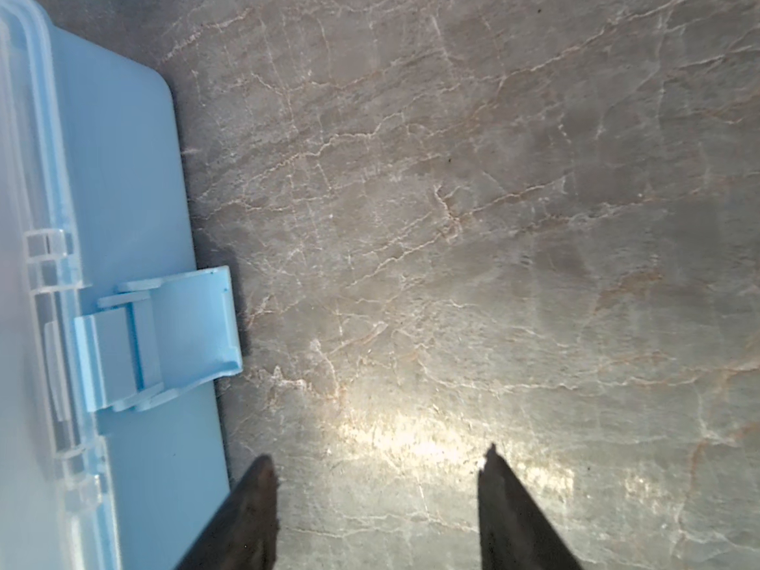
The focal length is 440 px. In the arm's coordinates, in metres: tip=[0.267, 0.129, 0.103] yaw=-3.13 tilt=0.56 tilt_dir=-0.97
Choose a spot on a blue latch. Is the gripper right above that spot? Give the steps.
Blue latch: at (160, 341)
Spot straight below the gripper: (448, 364)
Offset right in the picture: about -0.107 m
Offset up in the picture: about 0.011 m
Picture right, in the arm's axes = (cos(yaw), sin(yaw)) = (cos(-3.13), sin(-3.13)) = (-1.000, -0.012)
Picture up, in the arm's axes = (-sin(yaw), cos(yaw)) = (0.012, -1.000)
Move = offset right * picture right + offset up * picture up = -0.107 * (-1.000, -0.012) + 0.011 * (0.012, -1.000) = (0.107, -0.010) m
New position = tip + move = (0.267, 0.129) + (0.107, -0.010) = (0.374, 0.119) m
Distance to move = sqrt(0.107^2 + (-0.010)^2) = 0.107 m
Lined up (within 0.02 m)? 0.107 >= 0.02, so no
